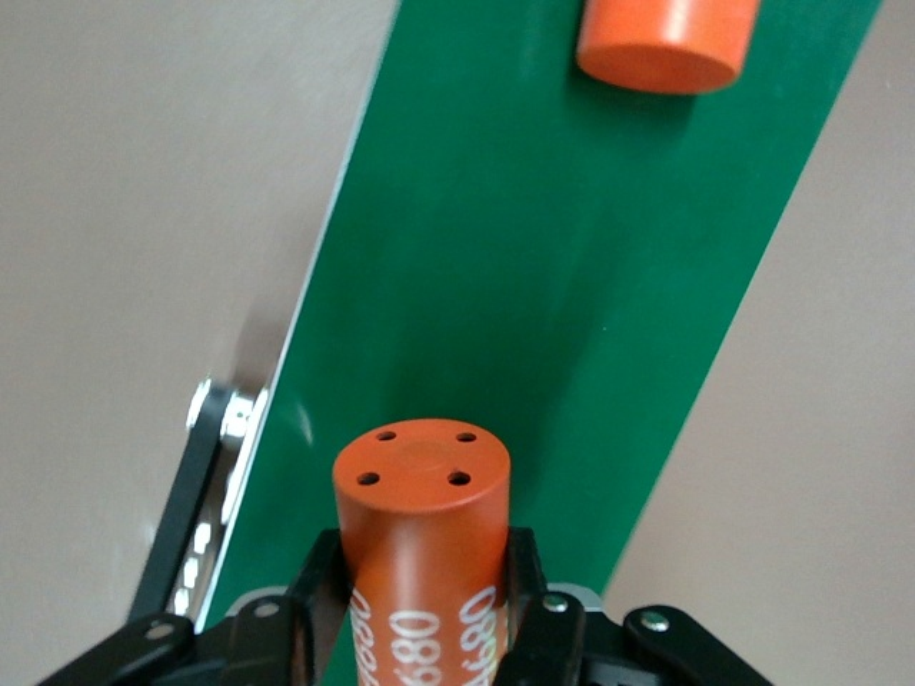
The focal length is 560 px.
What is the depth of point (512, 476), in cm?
20.3
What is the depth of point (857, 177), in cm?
27.9
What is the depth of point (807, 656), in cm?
35.6
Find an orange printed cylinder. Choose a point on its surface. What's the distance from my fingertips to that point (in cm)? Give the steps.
Where the fingertips would meet: pixel (427, 558), depth ≈ 16.4 cm
Orange printed cylinder: pixel (418, 549), depth ≈ 12.8 cm
Ahead = object depth − fingertip depth = 12.8 − 16.4 = -3.6 cm
Right of the fingertips ≈ 0.0 cm
Down from the fingertips ≈ -1.6 cm
Total distance = √(ahead² + right² + down²) = √((-3.6)² + 0.0² + (-1.6)²) = 3.9 cm
